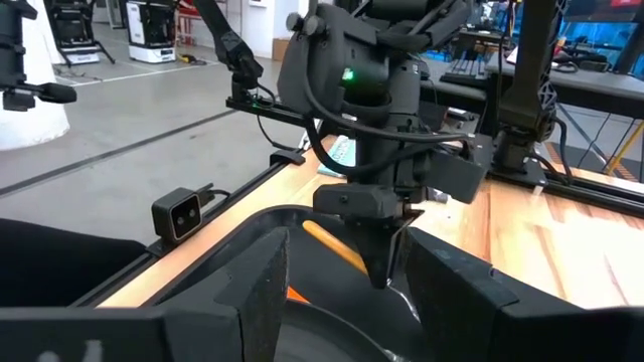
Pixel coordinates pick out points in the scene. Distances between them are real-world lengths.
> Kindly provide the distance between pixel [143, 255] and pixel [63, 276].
188 millimeters
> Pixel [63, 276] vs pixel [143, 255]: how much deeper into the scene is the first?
90 millimeters
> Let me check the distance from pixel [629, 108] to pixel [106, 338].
1168 millimeters
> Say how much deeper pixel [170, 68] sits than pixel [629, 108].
3475 millimeters
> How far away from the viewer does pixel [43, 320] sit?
34 millimeters
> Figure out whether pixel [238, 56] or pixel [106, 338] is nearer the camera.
pixel [106, 338]
